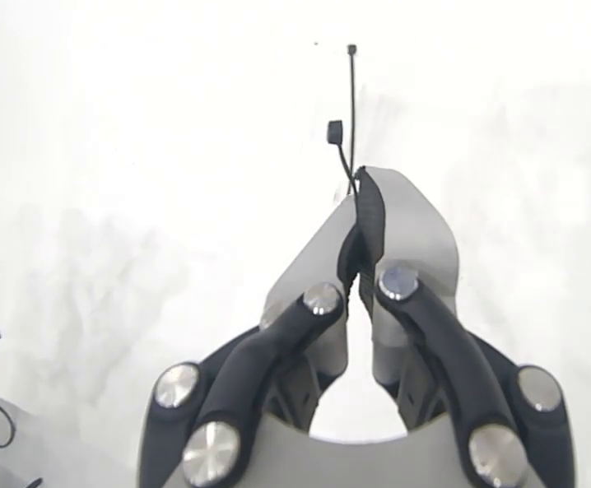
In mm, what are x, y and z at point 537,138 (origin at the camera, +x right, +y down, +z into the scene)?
(129, -55, 169)

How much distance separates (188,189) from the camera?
0.32 meters

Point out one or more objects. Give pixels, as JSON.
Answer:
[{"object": "thin black zip tie", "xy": [333, 133]}]

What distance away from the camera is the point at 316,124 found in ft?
0.80

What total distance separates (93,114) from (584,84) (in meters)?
0.40

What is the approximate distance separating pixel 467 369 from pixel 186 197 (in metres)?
0.28

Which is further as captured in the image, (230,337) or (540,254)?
(230,337)

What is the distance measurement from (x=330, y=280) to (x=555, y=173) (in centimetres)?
15.5

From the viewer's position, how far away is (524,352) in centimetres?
18.7

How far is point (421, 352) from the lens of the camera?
0.08 meters

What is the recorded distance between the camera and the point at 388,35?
0.678 ft

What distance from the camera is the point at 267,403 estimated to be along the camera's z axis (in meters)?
0.07

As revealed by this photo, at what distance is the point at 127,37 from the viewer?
0.34 m

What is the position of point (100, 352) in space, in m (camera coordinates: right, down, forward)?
(-0.174, 0.098, 0.400)

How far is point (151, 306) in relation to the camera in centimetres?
35.5

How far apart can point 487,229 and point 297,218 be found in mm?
125

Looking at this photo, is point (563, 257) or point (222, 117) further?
point (222, 117)

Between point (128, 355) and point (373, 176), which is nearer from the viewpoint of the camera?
point (373, 176)
